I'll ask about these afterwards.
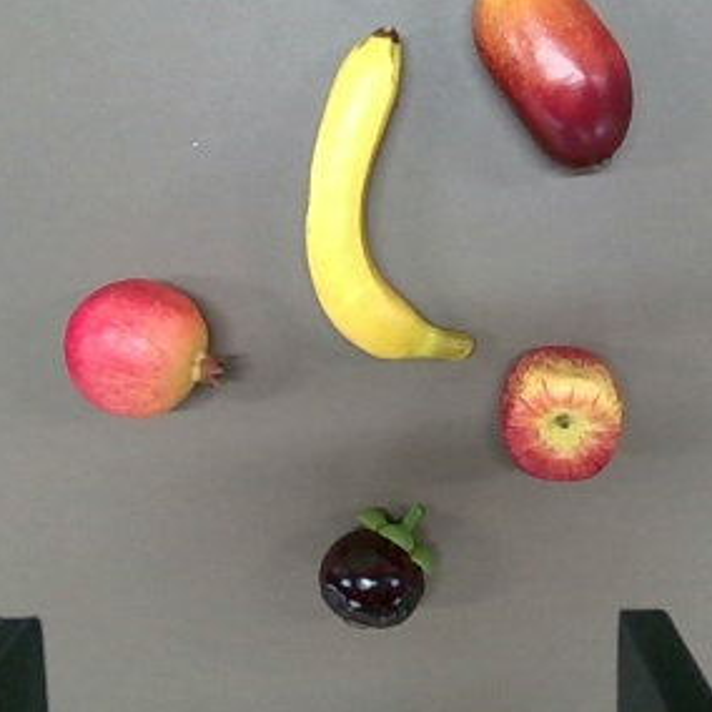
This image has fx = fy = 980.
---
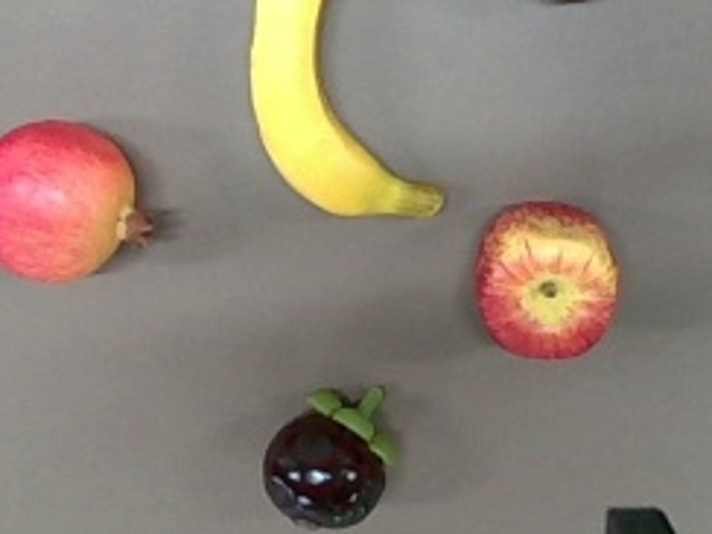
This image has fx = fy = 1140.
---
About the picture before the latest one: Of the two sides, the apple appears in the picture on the right.
